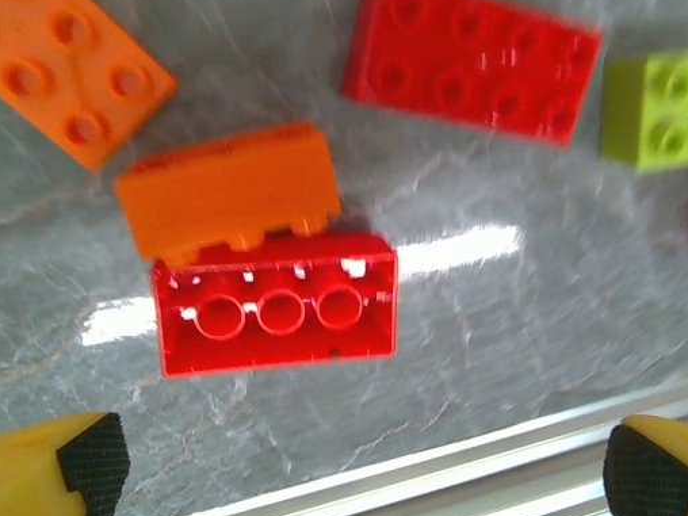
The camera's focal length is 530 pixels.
[request] Would a small pan to the right move the orange brick at <11, 18> closer to the edge of the picture?
1) no
2) yes
[reply] 2
[request] Does the orange brick at <11, 18> sit sideways between the lime brick at <668, 102> and the image's right edge?
1) no
2) yes
[reply] 1
